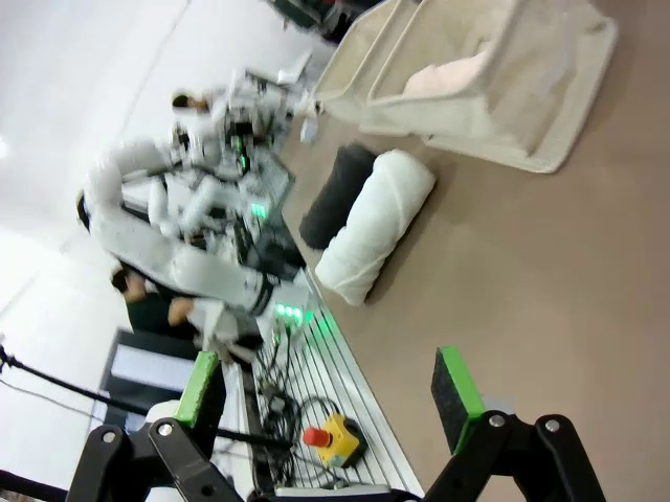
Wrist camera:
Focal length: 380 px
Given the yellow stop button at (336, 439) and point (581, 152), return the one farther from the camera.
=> The yellow stop button at (336, 439) is the more distant one.
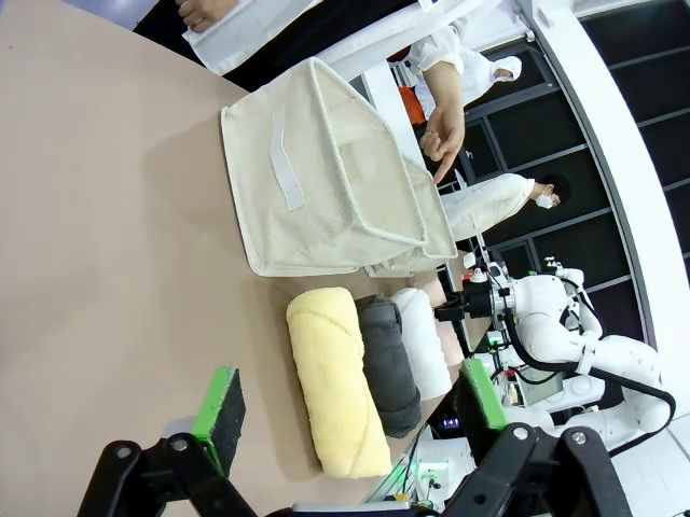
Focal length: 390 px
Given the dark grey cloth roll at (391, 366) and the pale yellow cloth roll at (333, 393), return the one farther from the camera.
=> The dark grey cloth roll is the more distant one.
